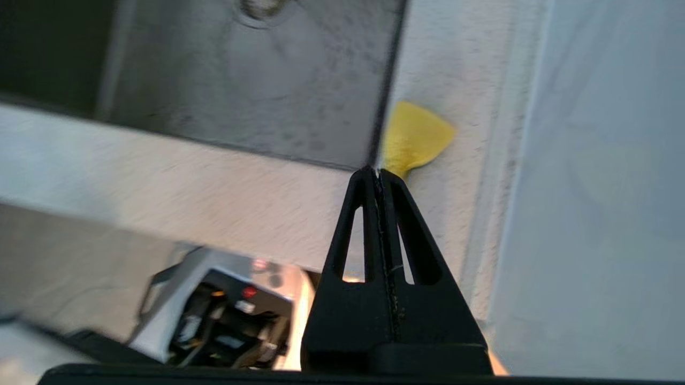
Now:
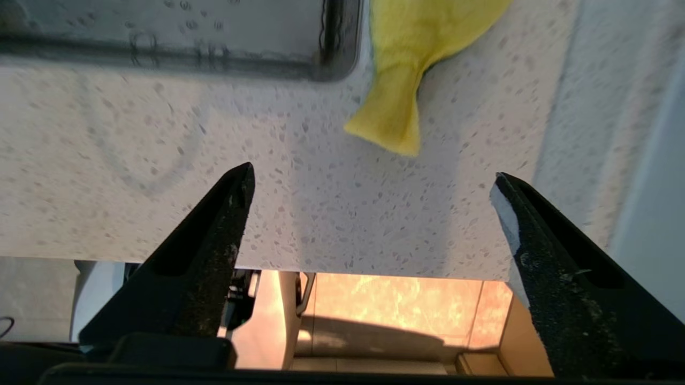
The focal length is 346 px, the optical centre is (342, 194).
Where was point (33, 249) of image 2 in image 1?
[200, 236]
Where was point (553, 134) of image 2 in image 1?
[476, 211]
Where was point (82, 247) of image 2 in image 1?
[223, 239]
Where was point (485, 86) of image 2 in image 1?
[440, 183]
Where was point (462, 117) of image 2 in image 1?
[428, 197]
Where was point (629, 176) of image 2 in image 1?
[503, 229]
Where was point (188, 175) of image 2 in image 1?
[286, 209]
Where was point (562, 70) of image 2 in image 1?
[480, 179]
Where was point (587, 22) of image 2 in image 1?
[489, 158]
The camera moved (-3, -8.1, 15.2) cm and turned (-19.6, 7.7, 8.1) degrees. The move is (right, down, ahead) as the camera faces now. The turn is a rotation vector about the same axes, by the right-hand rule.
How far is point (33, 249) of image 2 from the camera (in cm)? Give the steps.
Same point in image 1: (200, 236)
Lens distortion: small
Corrected for the turn = (200, 236) rotated by (19.6, -7.7, -8.1) degrees = (140, 140)
Parallax in y = 140 - 249 = -109 px
Pixels from centre = 140 - 194 = -54 px
Depth = (focal length * move down - pixels from centre * move ahead) / parallax = (346 * (-8.1) - (-54) * 15.2) / (-109) = (-2802.6 - (-820.8)) / (-109) = -1981.8 / (-109) = 18.2 cm
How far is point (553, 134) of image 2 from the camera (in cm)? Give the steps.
Same point in image 1: (476, 211)
Lens distortion: small
Corrected for the turn = (476, 211) rotated by (19.6, -7.7, -8.1) degrees = (423, 75)
Parallax in x = 423 - 553 = -130 px
Pixels from centre = 423 - 342 = 81 px
Depth = (focal length * move right - pixels from centre * move ahead) / parallax = (346 * (-3) - 81 * 15.2) / (-130) = (-1038 - 1231.2) / (-130) = -2269.2 / (-130) = 17.5 cm
